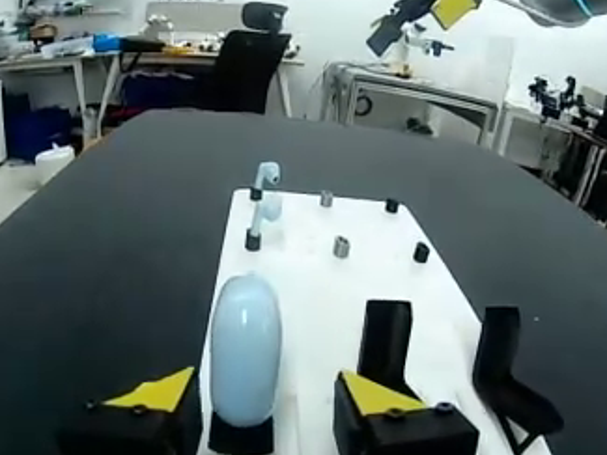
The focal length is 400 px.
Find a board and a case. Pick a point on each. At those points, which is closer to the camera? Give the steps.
Board: at (303, 261), depth ≈ 25.5 cm
Case: at (243, 345), depth ≈ 11.4 cm
Depths: 11.4 < 25.5
Closer: case
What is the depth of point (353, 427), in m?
0.085
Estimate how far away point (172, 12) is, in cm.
262.1
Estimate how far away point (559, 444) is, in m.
0.136
